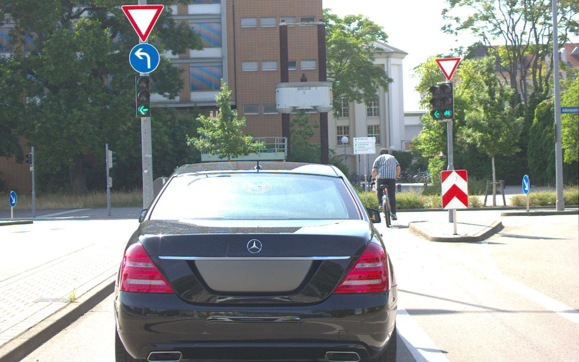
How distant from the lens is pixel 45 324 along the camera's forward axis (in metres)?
9.09

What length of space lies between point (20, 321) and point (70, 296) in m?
1.70

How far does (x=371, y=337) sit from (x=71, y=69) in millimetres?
53413

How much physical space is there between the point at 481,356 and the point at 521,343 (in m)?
0.77

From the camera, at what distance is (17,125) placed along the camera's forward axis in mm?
58181

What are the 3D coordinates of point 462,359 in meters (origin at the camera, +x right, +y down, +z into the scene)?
(1.39, 1.44, 8.23)

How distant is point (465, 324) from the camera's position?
390 inches

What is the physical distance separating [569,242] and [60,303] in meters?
12.0

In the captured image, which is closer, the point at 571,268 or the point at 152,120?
the point at 571,268

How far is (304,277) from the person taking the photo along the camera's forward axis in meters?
5.97

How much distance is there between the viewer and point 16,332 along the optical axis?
8612mm

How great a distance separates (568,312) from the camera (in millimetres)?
10726

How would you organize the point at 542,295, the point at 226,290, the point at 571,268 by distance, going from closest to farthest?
the point at 226,290 < the point at 542,295 < the point at 571,268

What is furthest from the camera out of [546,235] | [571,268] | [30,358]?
[546,235]

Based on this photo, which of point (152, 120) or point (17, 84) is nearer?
point (17, 84)

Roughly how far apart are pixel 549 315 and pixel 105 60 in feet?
165

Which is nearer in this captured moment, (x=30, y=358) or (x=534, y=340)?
(x=30, y=358)

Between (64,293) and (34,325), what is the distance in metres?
2.17

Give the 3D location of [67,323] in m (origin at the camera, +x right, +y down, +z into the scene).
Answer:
(-1.98, 1.31, 9.32)

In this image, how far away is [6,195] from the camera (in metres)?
68.3

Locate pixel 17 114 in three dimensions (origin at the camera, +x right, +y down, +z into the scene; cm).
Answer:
(-1472, -339, 5635)

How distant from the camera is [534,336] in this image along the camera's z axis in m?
9.14

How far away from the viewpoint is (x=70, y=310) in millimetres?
9926
